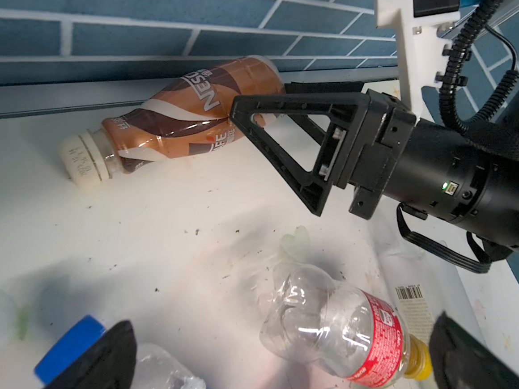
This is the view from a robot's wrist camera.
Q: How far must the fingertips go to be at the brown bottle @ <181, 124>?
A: 14.5 cm
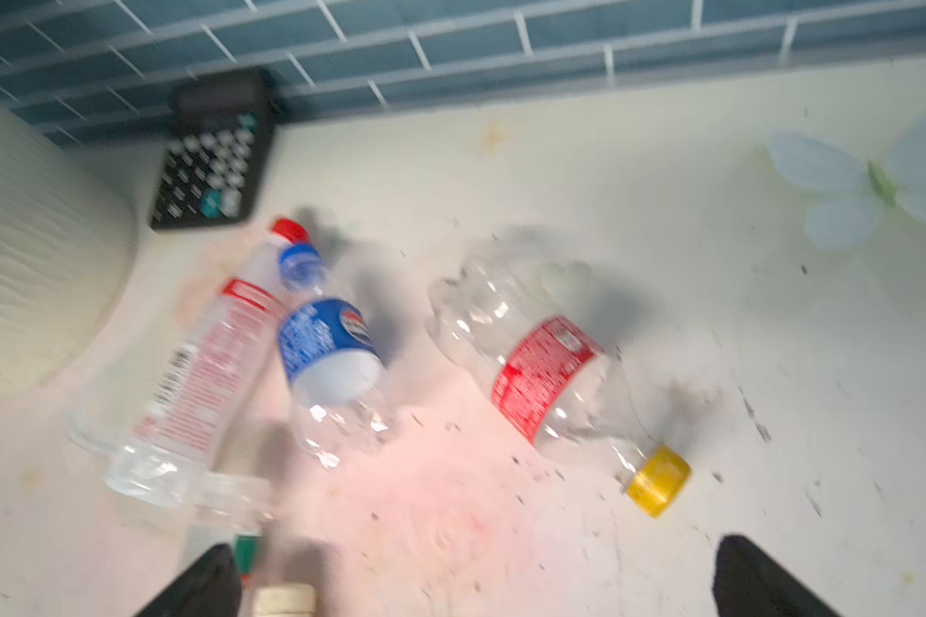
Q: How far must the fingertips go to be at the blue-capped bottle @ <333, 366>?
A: 20.5 cm
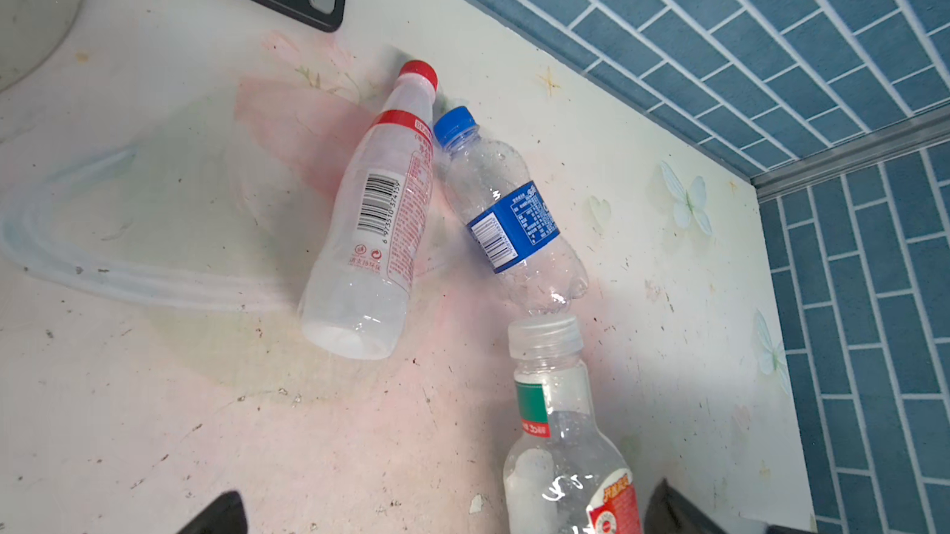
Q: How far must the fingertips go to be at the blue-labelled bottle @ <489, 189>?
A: 21.9 cm
